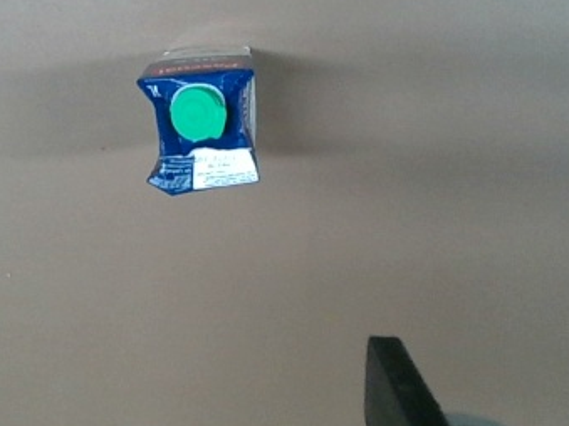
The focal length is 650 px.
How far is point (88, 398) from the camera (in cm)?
64.6
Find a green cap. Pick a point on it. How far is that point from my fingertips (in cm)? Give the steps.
Where the fingertips would meet: at (175, 372), depth ~ 16.4 cm
Green cap: at (198, 106), depth ~ 37.9 cm
Ahead = object depth - fingertip depth = 37.9 - 16.4 = 21.5 cm
Right of the fingertips ~ 0.0 cm
Down from the fingertips ~ -7.4 cm
Total distance = sqrt(ahead**2 + right**2 + down**2) = sqrt(21.5**2 + 0.0**2 + (-7.4)**2) = 22.7 cm
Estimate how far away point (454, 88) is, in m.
0.579
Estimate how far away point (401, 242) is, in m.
0.608
